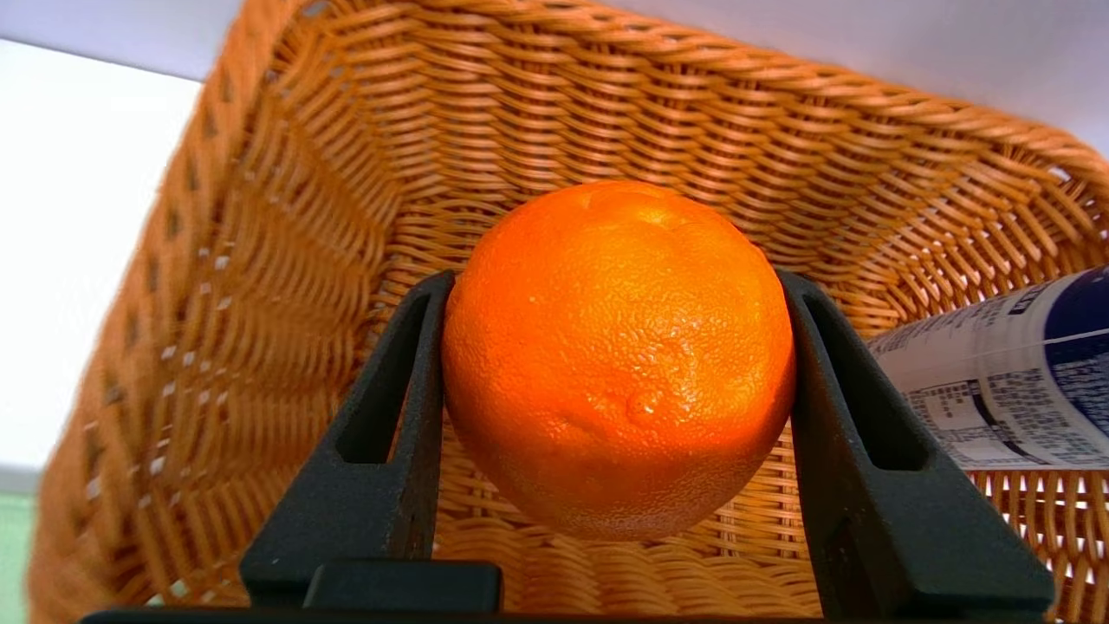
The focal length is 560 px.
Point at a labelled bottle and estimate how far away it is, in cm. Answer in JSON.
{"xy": [1005, 363], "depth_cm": 13.9}
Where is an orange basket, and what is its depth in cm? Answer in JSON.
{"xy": [259, 285], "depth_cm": 15.3}
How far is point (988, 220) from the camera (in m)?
0.213
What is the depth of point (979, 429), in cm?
15.0
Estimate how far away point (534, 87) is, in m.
0.189
